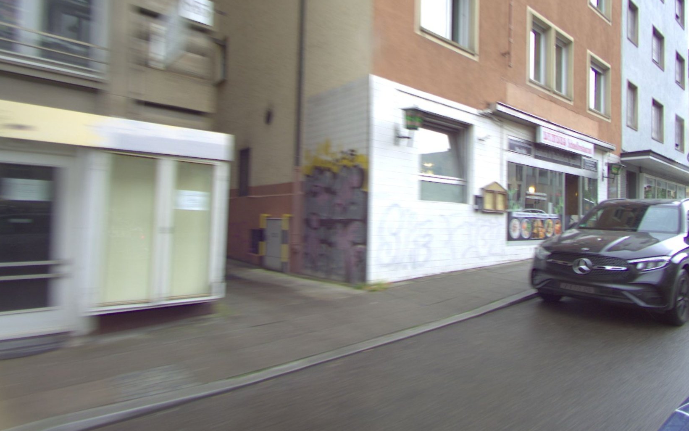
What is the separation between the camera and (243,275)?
349 inches

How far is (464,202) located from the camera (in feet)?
29.0

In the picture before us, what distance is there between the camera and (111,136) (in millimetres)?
4269

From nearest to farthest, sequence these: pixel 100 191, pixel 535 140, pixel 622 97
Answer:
pixel 100 191 → pixel 535 140 → pixel 622 97

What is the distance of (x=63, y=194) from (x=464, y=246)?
7.08 meters

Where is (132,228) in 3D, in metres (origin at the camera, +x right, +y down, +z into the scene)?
(-2.39, 0.14, 4.75)

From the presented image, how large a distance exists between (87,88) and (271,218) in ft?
17.1

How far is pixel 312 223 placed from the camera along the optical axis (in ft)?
27.5

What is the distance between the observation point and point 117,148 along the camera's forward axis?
4.33 meters

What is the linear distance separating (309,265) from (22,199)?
504 cm

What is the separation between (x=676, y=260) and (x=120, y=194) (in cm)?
666

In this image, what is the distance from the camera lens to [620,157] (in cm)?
1470

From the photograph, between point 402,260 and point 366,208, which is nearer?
point 366,208

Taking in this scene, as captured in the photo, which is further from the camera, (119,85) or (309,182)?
(309,182)

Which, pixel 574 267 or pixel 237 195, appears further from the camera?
pixel 237 195

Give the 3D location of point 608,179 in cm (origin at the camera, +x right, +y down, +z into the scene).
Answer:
(900, -117, 1397)

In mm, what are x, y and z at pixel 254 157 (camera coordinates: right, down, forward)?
(-2265, -1398, 10497)

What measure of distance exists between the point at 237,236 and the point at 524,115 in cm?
777

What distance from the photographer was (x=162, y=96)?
4.94 metres

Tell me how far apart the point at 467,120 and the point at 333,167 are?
3279 millimetres

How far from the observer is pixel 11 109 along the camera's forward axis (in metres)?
3.76

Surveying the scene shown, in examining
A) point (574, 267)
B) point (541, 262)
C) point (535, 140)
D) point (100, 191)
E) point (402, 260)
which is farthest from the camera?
point (535, 140)

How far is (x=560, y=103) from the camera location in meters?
11.7
